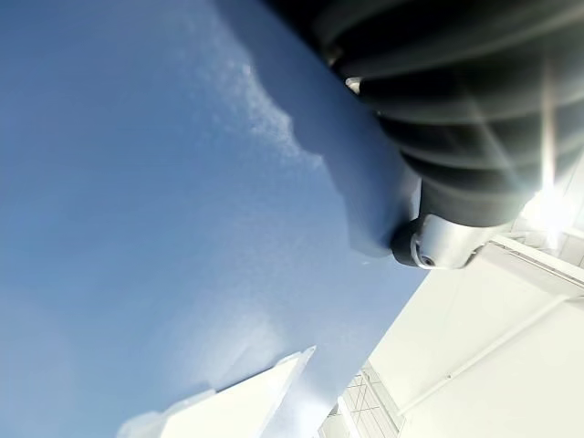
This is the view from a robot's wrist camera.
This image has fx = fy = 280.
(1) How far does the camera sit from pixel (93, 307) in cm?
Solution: 6.5cm
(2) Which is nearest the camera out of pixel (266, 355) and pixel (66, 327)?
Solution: pixel (66, 327)
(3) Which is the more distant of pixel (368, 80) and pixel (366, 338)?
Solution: pixel (366, 338)
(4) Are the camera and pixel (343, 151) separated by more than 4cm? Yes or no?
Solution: yes
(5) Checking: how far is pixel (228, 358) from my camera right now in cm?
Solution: 10.0cm
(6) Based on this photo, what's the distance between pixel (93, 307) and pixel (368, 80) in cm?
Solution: 7.8cm
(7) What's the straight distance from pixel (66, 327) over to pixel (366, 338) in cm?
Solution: 13.3cm
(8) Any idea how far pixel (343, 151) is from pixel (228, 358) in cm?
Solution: 7.8cm
